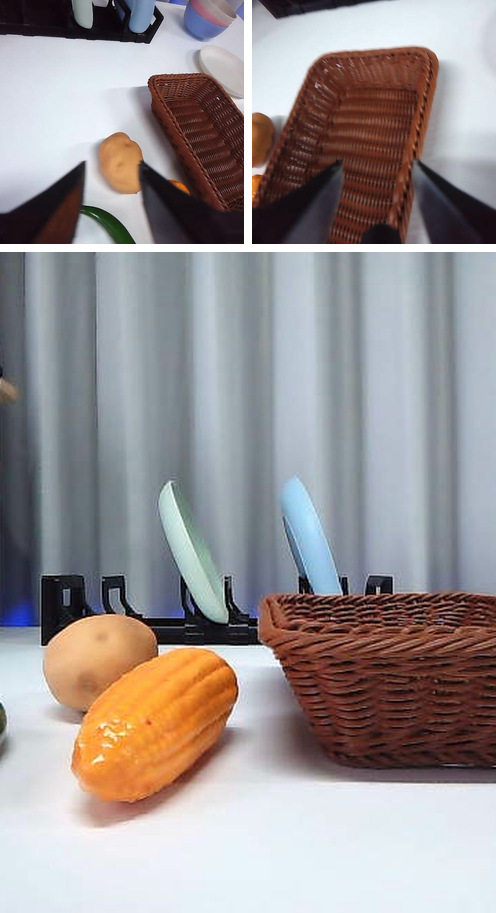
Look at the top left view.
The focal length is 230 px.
### What's the remaining forward stroke to the potato located at x=120, y=161?
16.2cm

### I'm aiming for the potato located at x=120, y=161: left or right from here?
right

### how far do the fingers have to go forward to get to the cucumber located at x=109, y=223
12.6cm

### To get my fingers lined up with the cucumber located at x=109, y=223, which way and how far do I move sideways?
0.5cm to the left

### Vertically, in the gripper's view, how far is the cucumber located at x=109, y=223 from the jaws' center line?
16.2cm down

